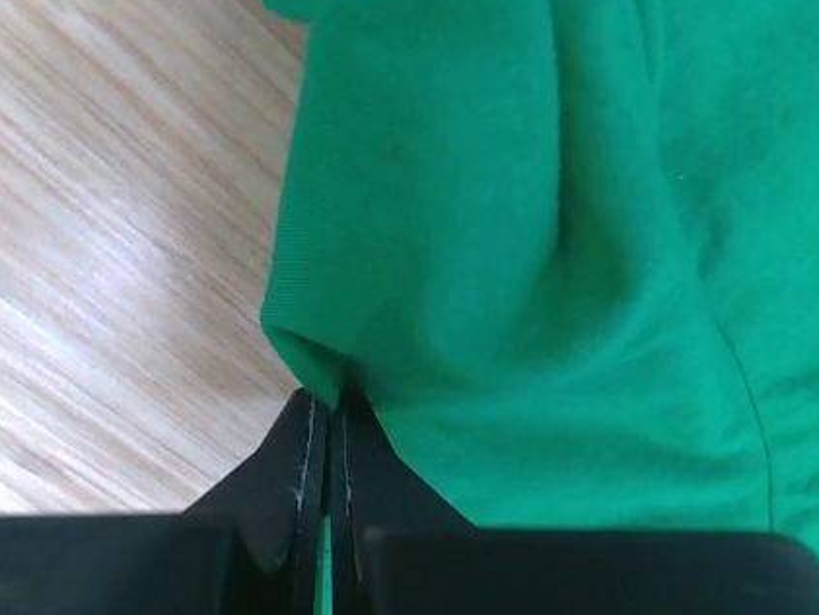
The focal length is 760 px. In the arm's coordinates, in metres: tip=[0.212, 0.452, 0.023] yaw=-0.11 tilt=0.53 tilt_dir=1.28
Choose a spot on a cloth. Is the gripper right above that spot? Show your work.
Cloth: at (619, 232)
Where the gripper would land: (326, 399)
Error right in the image: about 0.053 m
Error up in the image: about 0.036 m
Image right, in the arm's axes = (cos(yaw), sin(yaw)) = (cos(-0.11), sin(-0.11)) = (0.994, -0.110)
Image up, in the arm's axes = (-sin(yaw), cos(yaw)) = (0.110, 0.994)
Move = error right * image right + error up * image up = 0.053 * (0.994, -0.110) + 0.036 * (0.110, 0.994) = (0.057, 0.030) m
Goal = tip + move = (0.212, 0.452) + (0.057, 0.030) = (0.269, 0.482) m
Distance to move = sqrt(0.057^2 + 0.030^2) = 0.064 m
Lined up (within 0.02 m)? 0.064 >= 0.02, so no
